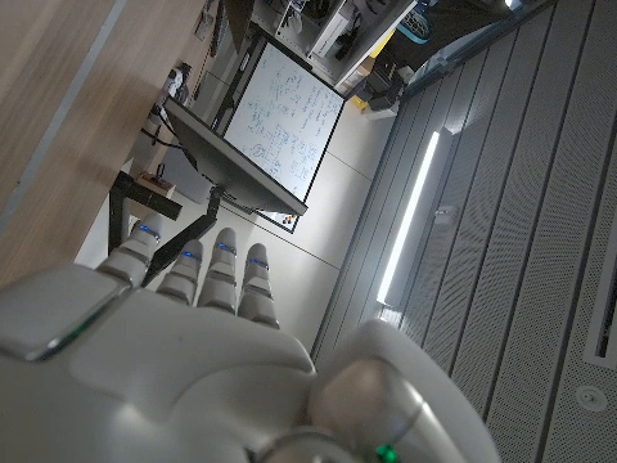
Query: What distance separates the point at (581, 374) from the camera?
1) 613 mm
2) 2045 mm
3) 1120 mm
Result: 3
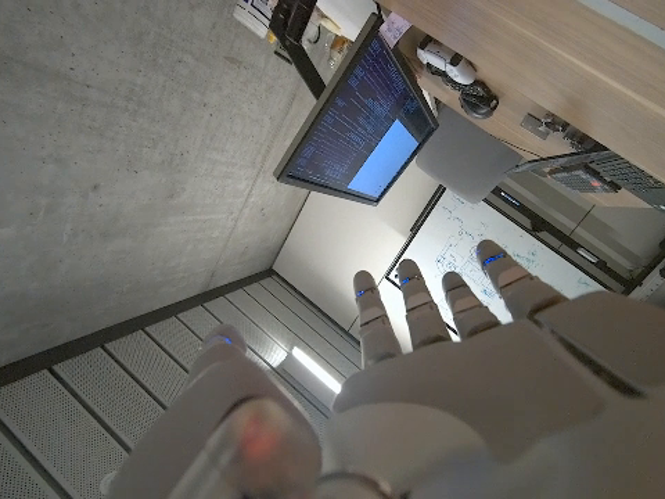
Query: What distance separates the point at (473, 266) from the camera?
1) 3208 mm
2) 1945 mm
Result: 2
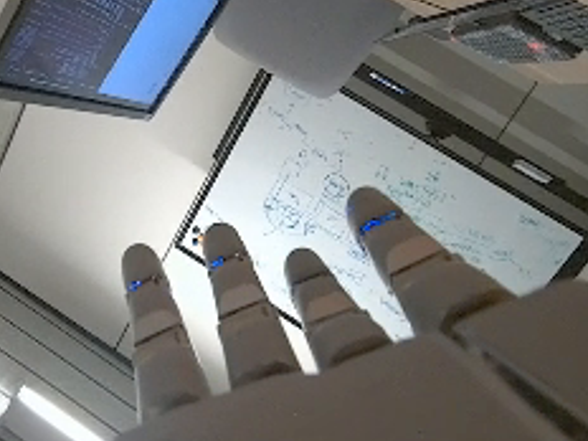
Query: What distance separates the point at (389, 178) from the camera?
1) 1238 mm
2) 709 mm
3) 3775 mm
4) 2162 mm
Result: 4
